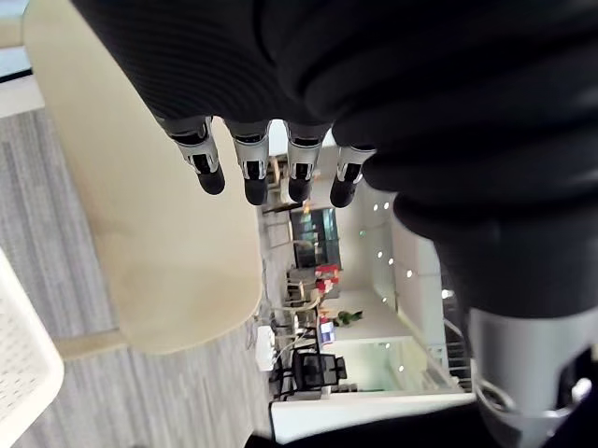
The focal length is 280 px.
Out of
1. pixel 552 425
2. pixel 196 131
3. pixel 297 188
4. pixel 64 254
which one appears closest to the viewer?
pixel 552 425

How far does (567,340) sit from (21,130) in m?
1.233

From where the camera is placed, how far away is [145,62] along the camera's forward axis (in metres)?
0.072

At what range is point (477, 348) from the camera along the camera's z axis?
6.9 centimetres

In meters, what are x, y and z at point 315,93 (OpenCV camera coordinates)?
(0.002, -0.033, 0.067)

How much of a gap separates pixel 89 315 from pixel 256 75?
4.061 feet

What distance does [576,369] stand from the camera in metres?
0.065

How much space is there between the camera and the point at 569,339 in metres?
0.061

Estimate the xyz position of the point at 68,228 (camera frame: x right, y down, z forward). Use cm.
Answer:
(-80.4, -1.8, 96.1)

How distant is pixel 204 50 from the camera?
0.068m

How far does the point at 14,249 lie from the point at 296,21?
109.1 centimetres

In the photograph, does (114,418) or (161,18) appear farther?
(114,418)

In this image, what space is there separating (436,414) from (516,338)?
0.110ft

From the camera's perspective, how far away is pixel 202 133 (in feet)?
0.389

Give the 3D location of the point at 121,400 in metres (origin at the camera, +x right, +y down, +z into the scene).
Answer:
(-0.718, 0.650, 1.106)

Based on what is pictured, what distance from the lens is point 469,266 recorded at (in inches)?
2.26

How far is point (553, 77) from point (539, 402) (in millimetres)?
74

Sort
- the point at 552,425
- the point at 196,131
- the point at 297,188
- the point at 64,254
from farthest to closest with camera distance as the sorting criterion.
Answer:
the point at 64,254 > the point at 297,188 > the point at 196,131 > the point at 552,425

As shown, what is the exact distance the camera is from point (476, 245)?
0.054 meters

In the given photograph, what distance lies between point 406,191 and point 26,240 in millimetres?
1124

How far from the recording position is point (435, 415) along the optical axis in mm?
78

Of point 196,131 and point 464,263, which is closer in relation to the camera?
point 464,263

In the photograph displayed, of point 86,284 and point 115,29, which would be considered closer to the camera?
point 115,29
